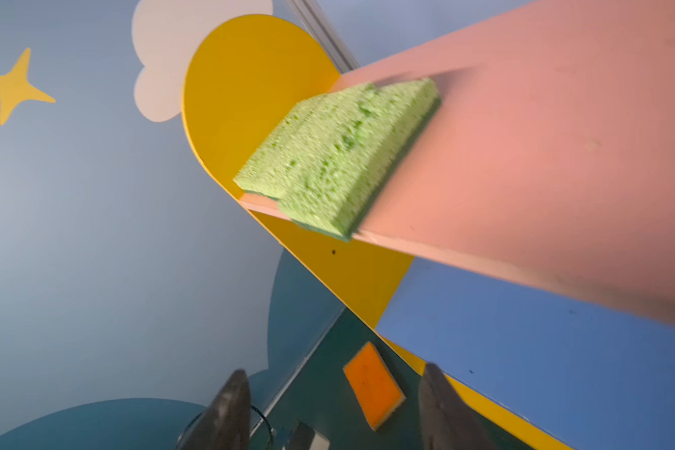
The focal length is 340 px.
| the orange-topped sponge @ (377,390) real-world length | 112 mm |
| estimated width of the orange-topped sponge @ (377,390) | 71 mm |
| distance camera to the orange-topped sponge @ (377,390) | 567 mm |
